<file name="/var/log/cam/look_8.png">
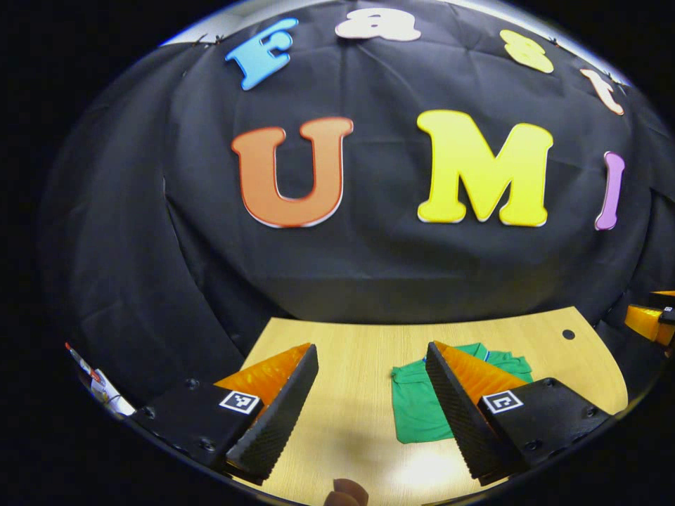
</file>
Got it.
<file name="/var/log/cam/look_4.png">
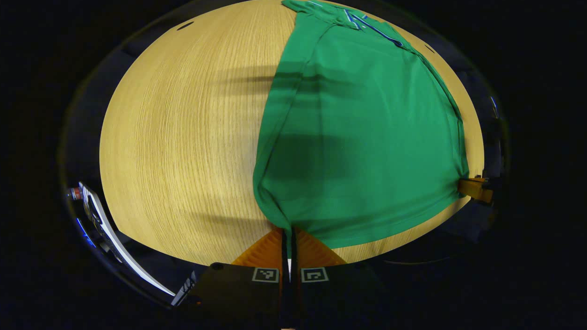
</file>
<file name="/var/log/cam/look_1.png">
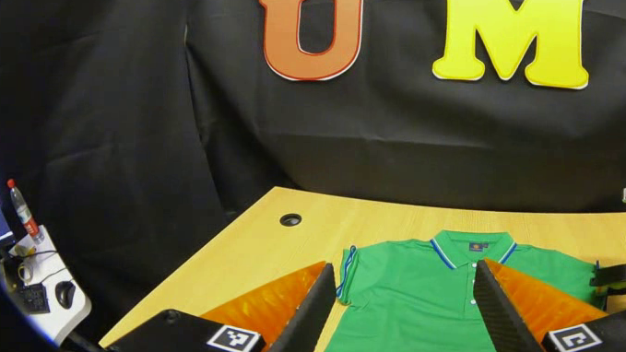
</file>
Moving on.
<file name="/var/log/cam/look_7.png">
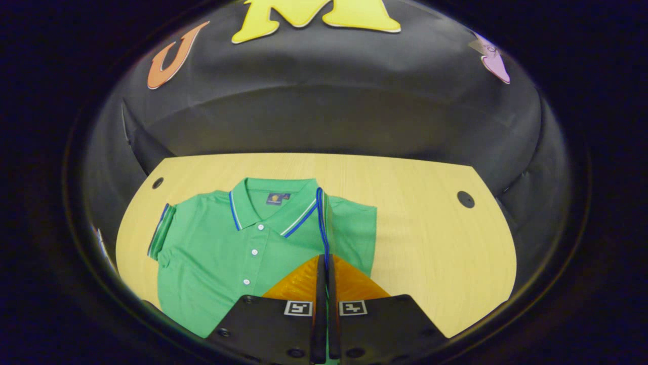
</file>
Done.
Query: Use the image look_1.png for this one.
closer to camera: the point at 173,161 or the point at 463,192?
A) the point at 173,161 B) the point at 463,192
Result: B
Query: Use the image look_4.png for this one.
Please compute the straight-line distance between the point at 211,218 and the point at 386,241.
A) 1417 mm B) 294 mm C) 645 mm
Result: B
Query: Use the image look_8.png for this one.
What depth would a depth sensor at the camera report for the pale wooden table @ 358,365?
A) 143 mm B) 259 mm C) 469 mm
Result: C
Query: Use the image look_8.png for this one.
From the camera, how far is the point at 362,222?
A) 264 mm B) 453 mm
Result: B
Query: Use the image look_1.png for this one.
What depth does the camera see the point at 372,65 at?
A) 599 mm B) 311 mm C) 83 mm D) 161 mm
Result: A
